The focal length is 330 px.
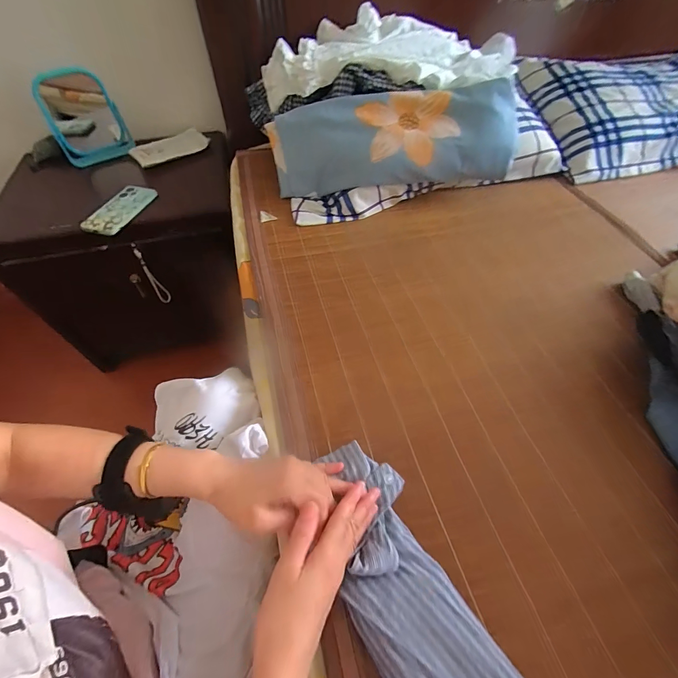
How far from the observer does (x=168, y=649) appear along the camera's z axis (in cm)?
34.3

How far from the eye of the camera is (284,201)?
2.381 ft

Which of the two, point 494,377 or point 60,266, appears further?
point 60,266

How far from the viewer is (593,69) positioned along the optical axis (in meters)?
0.809

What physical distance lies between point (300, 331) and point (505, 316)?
1.091 ft

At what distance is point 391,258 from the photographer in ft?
2.037

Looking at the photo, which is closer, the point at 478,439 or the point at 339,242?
the point at 478,439

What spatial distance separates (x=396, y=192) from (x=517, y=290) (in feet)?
1.032

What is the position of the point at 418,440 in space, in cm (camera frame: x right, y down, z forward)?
(10.1, 12.9, 42.1)

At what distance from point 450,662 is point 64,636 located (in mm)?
303

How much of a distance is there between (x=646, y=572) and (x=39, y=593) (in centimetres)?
54.2

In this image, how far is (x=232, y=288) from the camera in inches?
34.87

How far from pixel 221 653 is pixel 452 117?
34.28 inches

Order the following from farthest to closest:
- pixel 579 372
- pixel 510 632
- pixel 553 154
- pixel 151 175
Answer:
pixel 151 175 > pixel 553 154 > pixel 579 372 > pixel 510 632

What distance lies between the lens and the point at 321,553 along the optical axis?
29.2cm

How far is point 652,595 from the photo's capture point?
12.70 inches

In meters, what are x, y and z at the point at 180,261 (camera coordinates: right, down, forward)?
(-0.383, -0.187, 0.800)

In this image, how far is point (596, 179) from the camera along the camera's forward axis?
2.482ft

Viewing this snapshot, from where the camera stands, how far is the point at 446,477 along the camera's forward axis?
0.394 meters

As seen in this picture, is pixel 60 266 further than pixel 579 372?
Yes

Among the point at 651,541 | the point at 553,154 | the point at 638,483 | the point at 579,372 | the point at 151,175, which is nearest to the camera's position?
the point at 651,541

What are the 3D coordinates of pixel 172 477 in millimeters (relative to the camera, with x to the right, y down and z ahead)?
(-166, 139, 330)

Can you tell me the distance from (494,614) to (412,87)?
80.9cm
